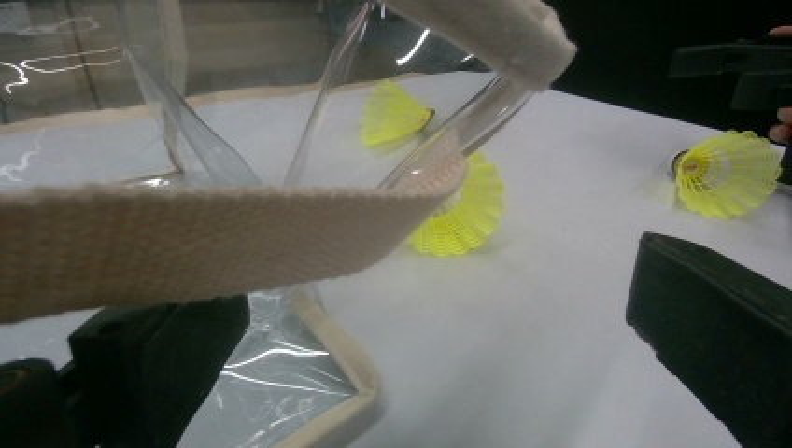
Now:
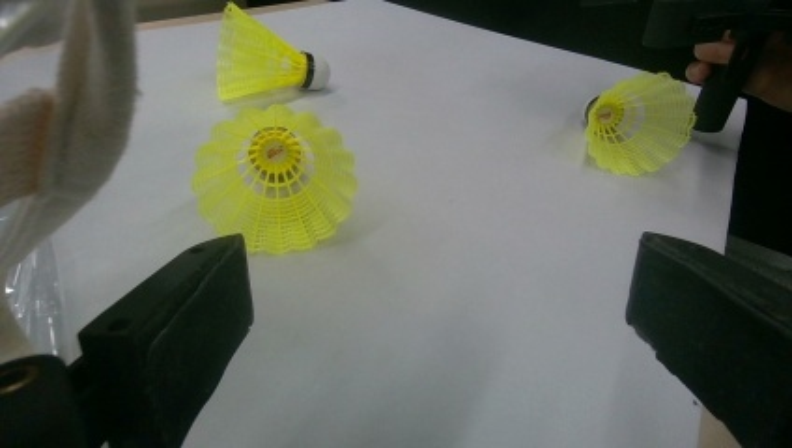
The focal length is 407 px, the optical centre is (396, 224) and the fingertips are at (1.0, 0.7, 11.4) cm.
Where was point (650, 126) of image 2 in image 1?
[736, 176]
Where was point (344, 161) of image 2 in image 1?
[493, 189]
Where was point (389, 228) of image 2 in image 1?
[519, 245]
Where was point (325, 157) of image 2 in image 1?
[474, 187]
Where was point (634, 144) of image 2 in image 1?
[720, 192]
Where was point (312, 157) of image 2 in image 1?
[460, 187]
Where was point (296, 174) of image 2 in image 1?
[444, 200]
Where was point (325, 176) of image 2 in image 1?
[472, 201]
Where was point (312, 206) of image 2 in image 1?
[461, 223]
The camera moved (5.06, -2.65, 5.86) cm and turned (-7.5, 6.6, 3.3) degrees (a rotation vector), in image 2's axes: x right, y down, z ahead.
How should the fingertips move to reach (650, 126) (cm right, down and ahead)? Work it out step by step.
In image 1: (736, 176)
Lens distortion: small, but the shift is too small to rely on once the turn is undone
Depth ~ 26.8 cm
Right of the camera ~ 16.9 cm
Down from the camera ~ -6.6 cm
Offset = (right, down, depth) - fingertips = (16.9, -6.6, 26.8) - (1.0, 0.7, 11.4) = (15.9, -7.3, 15.4) cm
If I closed now, would that point be between the fingertips? no
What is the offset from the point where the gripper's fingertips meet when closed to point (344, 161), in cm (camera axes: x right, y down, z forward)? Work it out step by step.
In image 1: (493, 189)
Lens distortion: small
Corrected for the turn = (493, 189) rotated by (7.5, -6.6, -3.3) degrees = (442, 131)
Parallax in x = 442 - 344 = 98 px
Pixels from centre = 442 - 396 = 46 px
Depth = (focal length * move right - pixels from centre * move ahead) / parallax = (407 * 5.06 - 46 * 5.86) / 98 = (2059.42 - 269.56) / 98 = 1789.86 / 98 = 18.3 cm
Right of the camera = (x - centre x) * depth / focal length = (344 - 396) * 18.3 / 407 = -2.3 cm
Down from the camera = (y - centre y) * depth / focal length = (161 - 224) * 18.3 / 407 = -2.8 cm
Offset = (right, down, depth) - fingertips = (-2.3, -2.8, 18.3) - (1.0, 0.7, 11.4) = (-3.3, -3.5, 6.9) cm
If I closed now, would that point be between the fingertips? no
